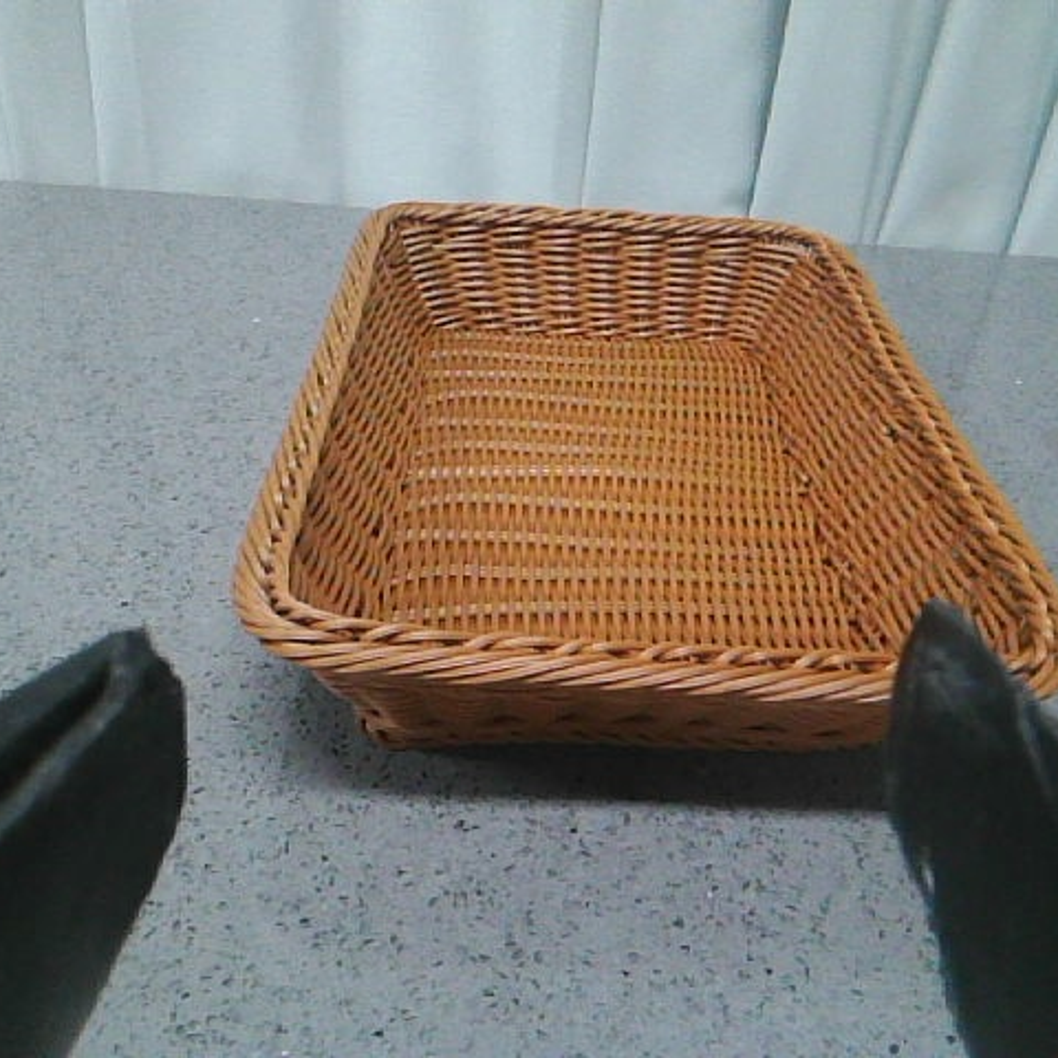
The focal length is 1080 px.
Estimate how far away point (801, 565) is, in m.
0.415
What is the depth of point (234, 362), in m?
0.530
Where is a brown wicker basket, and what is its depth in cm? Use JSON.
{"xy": [620, 474], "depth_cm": 45.9}
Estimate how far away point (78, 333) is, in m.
0.543
